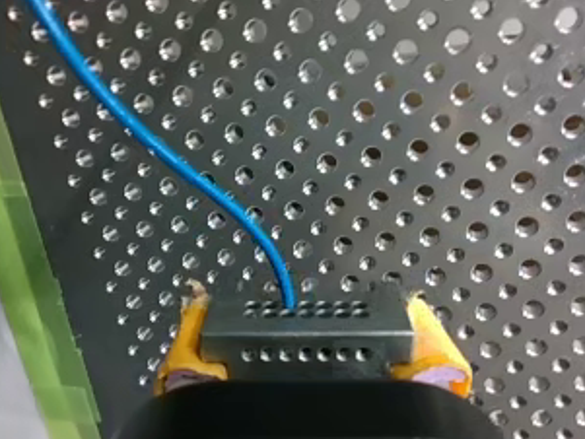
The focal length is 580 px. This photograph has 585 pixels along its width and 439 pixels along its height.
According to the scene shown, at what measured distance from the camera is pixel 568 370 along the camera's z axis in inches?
10.60

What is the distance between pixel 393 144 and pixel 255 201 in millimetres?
70

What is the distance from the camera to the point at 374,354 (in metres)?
0.110

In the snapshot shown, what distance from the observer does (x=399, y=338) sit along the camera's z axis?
110 mm

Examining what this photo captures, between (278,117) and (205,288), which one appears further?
(205,288)

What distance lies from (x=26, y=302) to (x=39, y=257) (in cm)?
3.3

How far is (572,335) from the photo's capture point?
0.862 ft

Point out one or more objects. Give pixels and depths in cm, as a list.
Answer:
- grey rectangular holed connector (309, 346): 10.9 cm

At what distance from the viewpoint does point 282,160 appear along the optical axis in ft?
0.873

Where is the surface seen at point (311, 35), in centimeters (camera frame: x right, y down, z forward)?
(0.8, -7.5, 24.4)

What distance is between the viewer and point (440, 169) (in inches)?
9.97

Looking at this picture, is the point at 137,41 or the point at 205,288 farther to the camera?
the point at 205,288

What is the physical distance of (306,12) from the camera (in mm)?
241

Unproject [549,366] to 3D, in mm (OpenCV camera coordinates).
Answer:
(119, 68, 271)

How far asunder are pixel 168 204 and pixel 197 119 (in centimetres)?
4.7

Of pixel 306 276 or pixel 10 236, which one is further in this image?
pixel 10 236

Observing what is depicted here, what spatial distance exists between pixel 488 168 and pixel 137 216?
16.9 cm

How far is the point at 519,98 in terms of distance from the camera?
23.3 centimetres
